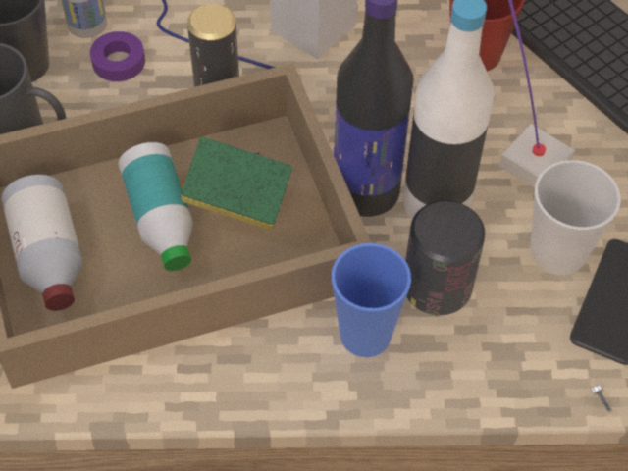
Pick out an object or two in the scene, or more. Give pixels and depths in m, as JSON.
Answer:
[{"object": "sponge", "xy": [235, 183], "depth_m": 1.216}, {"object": "can", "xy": [213, 44], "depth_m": 1.271}]

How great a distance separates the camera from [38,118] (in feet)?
4.333

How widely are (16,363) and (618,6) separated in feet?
2.805

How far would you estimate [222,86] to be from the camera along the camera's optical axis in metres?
1.300

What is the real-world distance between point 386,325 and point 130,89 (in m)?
0.463

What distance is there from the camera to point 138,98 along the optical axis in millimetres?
1387

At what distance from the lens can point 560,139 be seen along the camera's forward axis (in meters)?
1.360

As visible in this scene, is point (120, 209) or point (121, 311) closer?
point (121, 311)

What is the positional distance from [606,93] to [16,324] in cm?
71.6

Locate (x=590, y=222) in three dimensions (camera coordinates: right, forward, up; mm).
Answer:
(293, 1251, 14)

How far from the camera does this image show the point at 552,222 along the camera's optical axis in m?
1.171

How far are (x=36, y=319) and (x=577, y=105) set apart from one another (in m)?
0.664

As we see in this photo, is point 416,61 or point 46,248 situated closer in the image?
point 46,248

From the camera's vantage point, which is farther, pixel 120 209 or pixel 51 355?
pixel 120 209

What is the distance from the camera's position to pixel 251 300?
3.904 ft

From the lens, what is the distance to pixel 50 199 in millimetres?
1228

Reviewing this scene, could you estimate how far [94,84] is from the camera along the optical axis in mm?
1398

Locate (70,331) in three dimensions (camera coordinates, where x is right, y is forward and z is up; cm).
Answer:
(-23.3, 112.8, -9.1)
